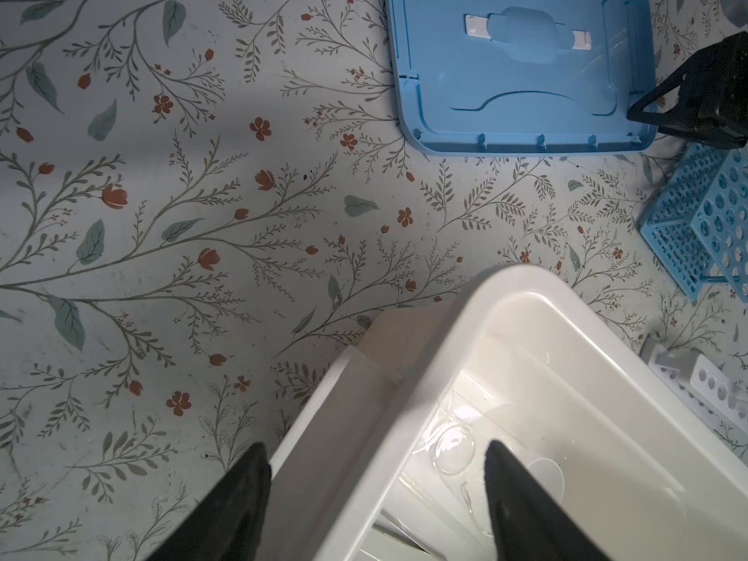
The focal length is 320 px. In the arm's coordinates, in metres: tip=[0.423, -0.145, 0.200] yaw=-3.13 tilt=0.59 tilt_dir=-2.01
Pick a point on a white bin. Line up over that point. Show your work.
White bin: at (557, 370)
Where the gripper would land: (351, 426)
Gap right in the picture ~ 0.135 m
Gap up in the picture ~ 0.005 m
Picture right, in the arm's axes = (cos(yaw), sin(yaw)) = (cos(-3.13), sin(-3.13)) = (-1.000, -0.012)
Picture up, in the arm's axes = (-sin(yaw), cos(yaw)) = (0.012, -1.000)
Move = gap right * picture right + gap up * picture up = 0.135 * (-1.000, -0.012) + 0.005 * (0.012, -1.000) = (-0.135, -0.007) m
Target = tip + move = (0.423, -0.145) + (-0.135, -0.007) = (0.288, -0.152) m
Distance to move = sqrt((-0.135)**2 + (-0.007)**2) = 0.135 m
Lined up already (within 0.02 m)? 0.135 >= 0.02, so no
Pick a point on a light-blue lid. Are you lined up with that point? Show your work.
Light-blue lid: at (532, 90)
Where the gripper would land: (351, 426)
Gap right in the picture ~ 0.229 m
Gap up in the picture ~ 0.255 m
Picture right, in the arm's axes = (cos(yaw), sin(yaw)) = (cos(-3.13), sin(-3.13)) = (-1.000, -0.012)
Picture up, in the arm's axes = (-sin(yaw), cos(yaw)) = (0.012, -1.000)
Move = gap right * picture right + gap up * picture up = 0.229 * (-1.000, -0.012) + 0.255 * (0.012, -1.000) = (-0.226, -0.258) m
Target = tip + move = (0.423, -0.145) + (-0.226, -0.258) = (0.197, -0.403) m
Distance to move = sqrt((-0.226)**2 + (-0.258)**2) = 0.343 m
Lined up (within 0.02 m)? 0.343 >= 0.02, so no
